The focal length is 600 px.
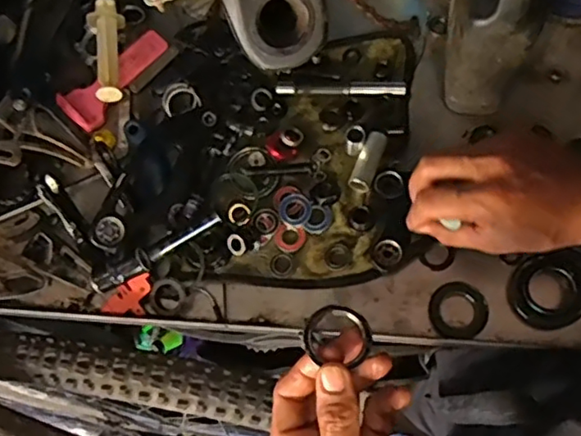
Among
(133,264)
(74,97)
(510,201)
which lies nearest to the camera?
(510,201)

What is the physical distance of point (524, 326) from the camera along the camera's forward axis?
1.634ft

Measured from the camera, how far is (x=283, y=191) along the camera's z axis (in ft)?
1.82

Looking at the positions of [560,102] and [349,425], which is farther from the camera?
[560,102]

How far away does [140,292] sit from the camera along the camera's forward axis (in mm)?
539

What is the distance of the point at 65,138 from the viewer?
0.56m

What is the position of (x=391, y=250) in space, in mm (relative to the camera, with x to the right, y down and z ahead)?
(87, 28, 517)

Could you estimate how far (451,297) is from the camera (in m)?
0.51

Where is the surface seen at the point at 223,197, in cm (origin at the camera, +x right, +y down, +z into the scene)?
(-6.2, -1.9, 55.3)

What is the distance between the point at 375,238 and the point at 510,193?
144 millimetres

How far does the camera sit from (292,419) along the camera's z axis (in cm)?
36.2

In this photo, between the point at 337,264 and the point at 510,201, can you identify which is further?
the point at 337,264

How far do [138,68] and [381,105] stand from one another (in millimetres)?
240

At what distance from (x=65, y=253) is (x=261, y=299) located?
0.18 m

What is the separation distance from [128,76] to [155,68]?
0.03 metres

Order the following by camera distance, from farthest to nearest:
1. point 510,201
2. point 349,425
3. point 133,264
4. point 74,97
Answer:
point 74,97 > point 133,264 > point 510,201 > point 349,425

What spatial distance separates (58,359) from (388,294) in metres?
0.43

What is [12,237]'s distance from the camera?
0.51 m

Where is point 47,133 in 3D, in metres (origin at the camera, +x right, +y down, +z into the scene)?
(-0.225, -0.078, 0.553)

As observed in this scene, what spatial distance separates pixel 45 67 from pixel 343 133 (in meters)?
0.31

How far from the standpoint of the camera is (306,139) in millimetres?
566

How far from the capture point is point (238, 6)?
0.28 metres
